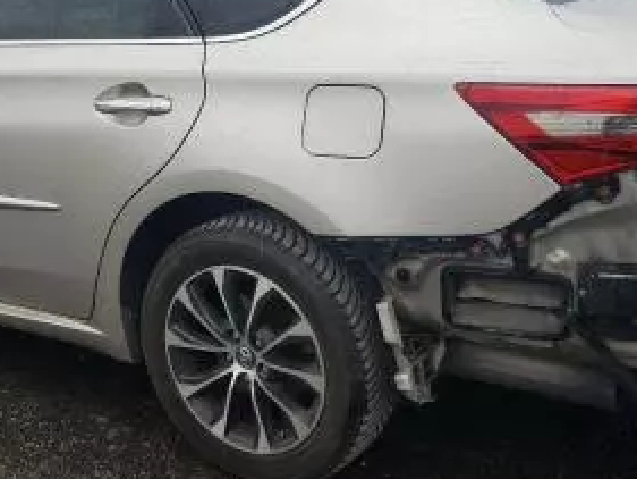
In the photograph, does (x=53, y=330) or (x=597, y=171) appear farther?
(x=53, y=330)

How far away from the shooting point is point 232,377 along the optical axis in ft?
11.4

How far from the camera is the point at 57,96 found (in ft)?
11.8

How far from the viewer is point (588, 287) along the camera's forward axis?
295 cm

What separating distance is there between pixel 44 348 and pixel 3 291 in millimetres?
697

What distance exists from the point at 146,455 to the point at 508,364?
1.20 metres

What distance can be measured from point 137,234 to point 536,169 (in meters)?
1.21

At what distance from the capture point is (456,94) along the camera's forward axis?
9.76 ft

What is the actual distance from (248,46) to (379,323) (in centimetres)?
81

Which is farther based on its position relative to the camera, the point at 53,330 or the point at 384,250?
the point at 53,330

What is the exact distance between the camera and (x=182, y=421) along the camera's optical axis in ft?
11.8

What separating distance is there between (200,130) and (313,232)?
0.44 metres

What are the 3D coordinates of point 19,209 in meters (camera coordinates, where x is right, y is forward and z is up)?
(-0.91, 3.72, 0.09)

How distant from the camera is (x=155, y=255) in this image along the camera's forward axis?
3.61m

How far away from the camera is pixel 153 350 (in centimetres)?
358

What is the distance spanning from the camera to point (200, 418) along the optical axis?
3.55 meters

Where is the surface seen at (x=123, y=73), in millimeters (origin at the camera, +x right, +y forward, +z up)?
(-551, 3461, 468)

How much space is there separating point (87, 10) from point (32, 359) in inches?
56.3

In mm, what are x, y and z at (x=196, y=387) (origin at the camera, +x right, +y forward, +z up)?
(-349, 3531, -418)

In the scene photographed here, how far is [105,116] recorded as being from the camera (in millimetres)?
3478

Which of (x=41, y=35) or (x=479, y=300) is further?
(x=41, y=35)
